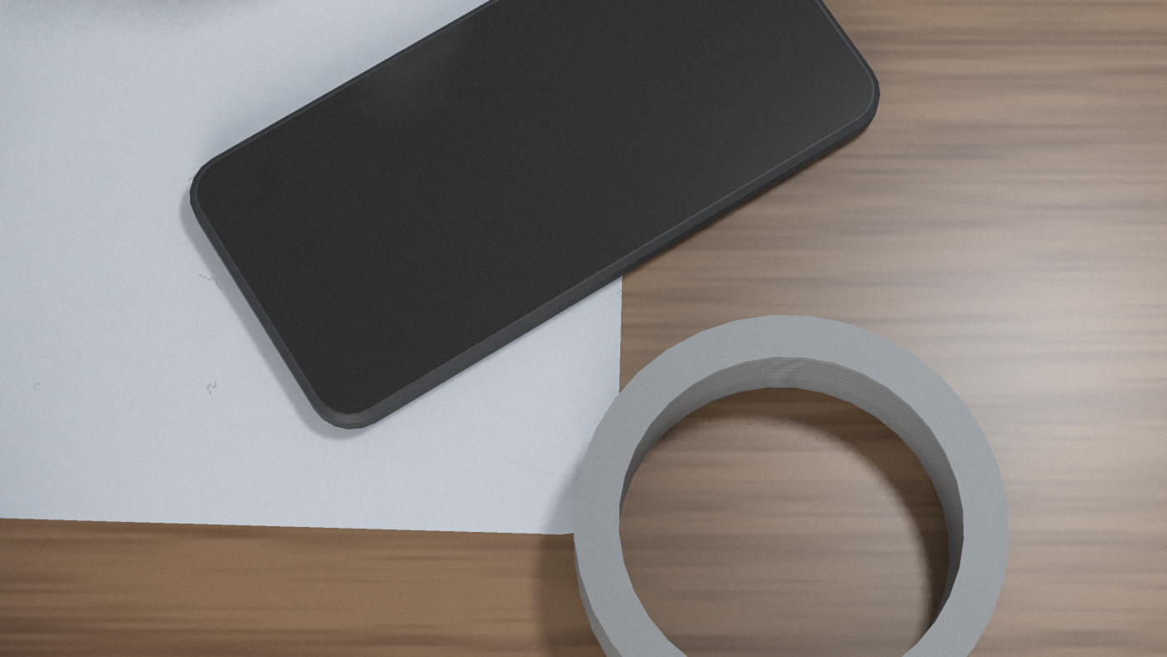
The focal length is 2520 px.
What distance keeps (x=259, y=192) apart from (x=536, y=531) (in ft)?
0.341

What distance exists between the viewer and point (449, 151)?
599mm

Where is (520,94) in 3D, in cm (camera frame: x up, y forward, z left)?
(5.6, 60.3, 1.5)

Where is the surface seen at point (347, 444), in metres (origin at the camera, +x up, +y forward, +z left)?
(-0.027, 0.585, 0.055)

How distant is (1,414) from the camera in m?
0.587

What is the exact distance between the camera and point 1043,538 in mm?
579

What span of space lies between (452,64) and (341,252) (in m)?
0.054

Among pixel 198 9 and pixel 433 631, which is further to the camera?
pixel 198 9

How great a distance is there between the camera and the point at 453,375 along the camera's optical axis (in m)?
0.588

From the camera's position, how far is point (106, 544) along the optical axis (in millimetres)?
578

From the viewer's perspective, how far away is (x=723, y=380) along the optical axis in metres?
0.575

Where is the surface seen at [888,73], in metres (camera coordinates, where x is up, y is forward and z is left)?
(0.062, 0.614, -0.074)

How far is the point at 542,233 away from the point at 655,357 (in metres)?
0.039

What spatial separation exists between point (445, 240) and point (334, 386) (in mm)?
44

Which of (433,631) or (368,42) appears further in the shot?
(368,42)

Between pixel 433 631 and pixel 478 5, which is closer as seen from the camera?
pixel 433 631

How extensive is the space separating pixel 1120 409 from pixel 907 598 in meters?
0.068

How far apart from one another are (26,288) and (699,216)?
160 millimetres

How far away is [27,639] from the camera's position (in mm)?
572

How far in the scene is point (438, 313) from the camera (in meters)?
0.586

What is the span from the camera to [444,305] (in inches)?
23.10
